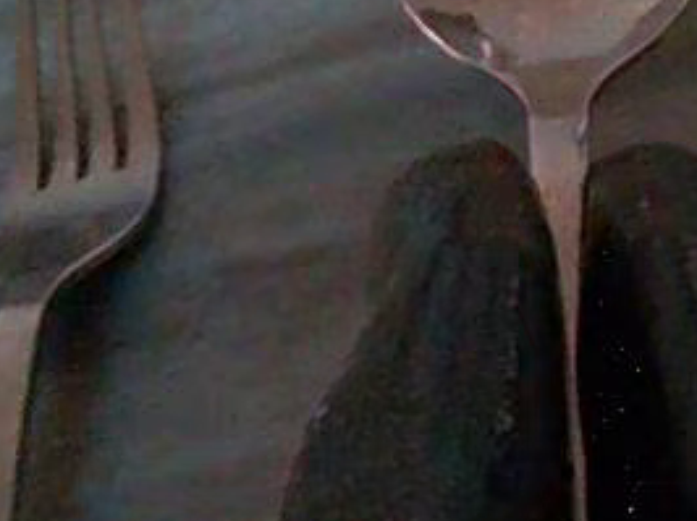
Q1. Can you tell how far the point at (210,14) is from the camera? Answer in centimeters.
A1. 17.5 centimeters

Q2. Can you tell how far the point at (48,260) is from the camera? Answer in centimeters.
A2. 14.2 centimeters

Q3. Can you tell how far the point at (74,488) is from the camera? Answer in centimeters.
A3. 12.1 centimeters

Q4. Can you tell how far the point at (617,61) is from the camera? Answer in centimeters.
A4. 12.5 centimeters

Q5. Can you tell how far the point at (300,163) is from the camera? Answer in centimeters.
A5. 14.5 centimeters

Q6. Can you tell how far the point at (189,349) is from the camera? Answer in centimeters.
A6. 12.9 centimeters

